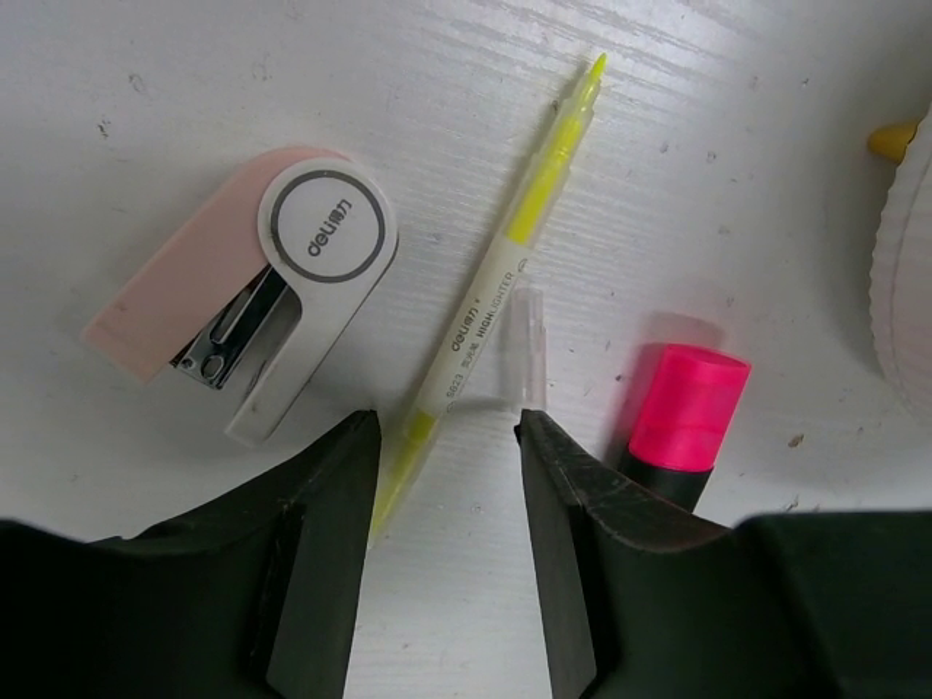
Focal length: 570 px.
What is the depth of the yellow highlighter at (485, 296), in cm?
14.6
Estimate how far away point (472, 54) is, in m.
0.13
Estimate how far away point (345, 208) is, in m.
0.11
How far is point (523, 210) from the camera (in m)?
0.14
